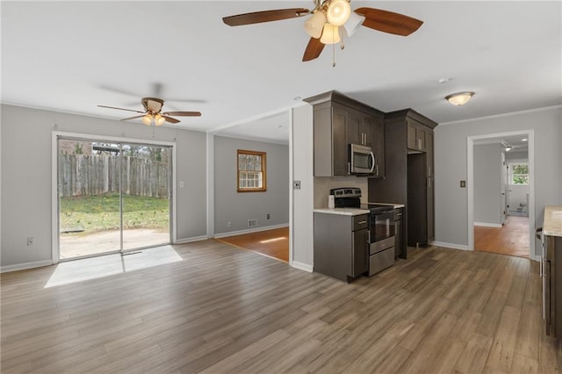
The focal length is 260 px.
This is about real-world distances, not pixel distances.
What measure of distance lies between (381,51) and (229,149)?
4.72m

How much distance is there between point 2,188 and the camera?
12.7ft

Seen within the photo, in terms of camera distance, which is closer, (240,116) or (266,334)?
(266,334)

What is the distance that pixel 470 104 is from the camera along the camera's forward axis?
411 cm

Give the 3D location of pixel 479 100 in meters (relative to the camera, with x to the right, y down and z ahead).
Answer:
(2.94, -1.28, 3.89)

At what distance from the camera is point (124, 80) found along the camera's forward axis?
10.2ft

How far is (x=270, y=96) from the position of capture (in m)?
3.74

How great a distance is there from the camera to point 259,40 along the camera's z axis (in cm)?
227

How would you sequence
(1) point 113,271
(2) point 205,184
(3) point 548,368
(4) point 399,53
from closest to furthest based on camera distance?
1. (3) point 548,368
2. (4) point 399,53
3. (1) point 113,271
4. (2) point 205,184

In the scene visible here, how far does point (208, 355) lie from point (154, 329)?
69 centimetres

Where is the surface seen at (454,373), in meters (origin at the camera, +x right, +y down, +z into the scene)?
(1.18, 1.27, 1.79)

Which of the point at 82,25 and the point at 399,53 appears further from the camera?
the point at 399,53

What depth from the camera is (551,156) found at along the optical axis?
4223 mm

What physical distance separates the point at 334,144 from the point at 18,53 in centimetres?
346

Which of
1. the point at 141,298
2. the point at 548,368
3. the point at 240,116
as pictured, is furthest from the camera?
the point at 240,116

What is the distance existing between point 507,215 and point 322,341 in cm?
990

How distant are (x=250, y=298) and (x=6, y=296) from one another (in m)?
2.86

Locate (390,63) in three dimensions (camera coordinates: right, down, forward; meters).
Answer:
(1.13, -1.28, 2.72)

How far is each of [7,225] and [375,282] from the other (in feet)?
17.7

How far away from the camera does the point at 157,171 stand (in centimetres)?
550

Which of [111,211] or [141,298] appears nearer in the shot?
[141,298]

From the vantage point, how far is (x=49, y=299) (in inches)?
117

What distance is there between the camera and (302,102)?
3.96 m
